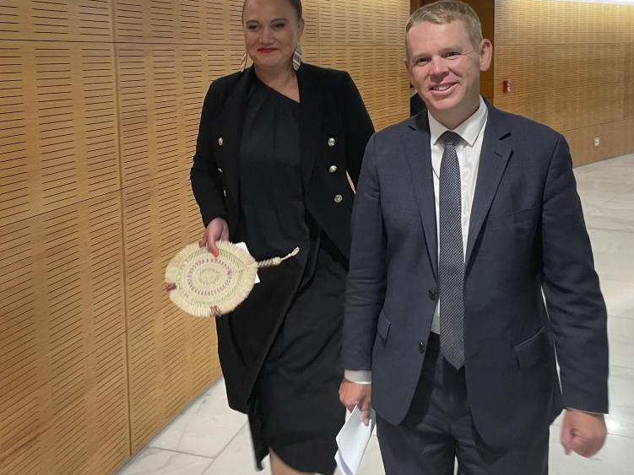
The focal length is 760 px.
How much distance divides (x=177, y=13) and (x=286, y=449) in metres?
2.14

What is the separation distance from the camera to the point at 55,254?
2.83 metres

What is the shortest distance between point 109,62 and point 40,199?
730 mm

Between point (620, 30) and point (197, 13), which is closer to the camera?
point (197, 13)

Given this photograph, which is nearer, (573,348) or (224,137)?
(573,348)

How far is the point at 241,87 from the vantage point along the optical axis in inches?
100

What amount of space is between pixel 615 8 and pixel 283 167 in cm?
1276

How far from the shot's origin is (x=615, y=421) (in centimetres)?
374

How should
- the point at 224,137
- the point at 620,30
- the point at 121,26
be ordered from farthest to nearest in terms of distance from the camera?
the point at 620,30, the point at 121,26, the point at 224,137

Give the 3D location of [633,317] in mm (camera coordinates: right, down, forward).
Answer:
(2220, 563, 5274)

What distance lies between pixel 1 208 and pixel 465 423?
1645 millimetres

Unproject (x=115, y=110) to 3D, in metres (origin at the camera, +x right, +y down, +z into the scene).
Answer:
(-0.84, -0.53, 3.20)

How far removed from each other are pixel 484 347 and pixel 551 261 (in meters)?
0.24

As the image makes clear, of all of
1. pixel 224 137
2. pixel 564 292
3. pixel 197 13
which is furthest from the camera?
pixel 197 13

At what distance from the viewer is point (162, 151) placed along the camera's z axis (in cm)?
363

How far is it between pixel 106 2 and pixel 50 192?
86 cm

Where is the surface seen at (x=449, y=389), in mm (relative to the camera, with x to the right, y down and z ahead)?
(310, 355, 1774)

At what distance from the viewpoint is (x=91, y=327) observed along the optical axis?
310cm

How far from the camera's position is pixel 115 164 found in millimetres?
3213

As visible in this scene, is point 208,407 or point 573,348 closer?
point 573,348

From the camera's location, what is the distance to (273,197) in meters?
2.51

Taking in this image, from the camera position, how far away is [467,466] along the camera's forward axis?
183 centimetres

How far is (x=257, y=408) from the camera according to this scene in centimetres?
273
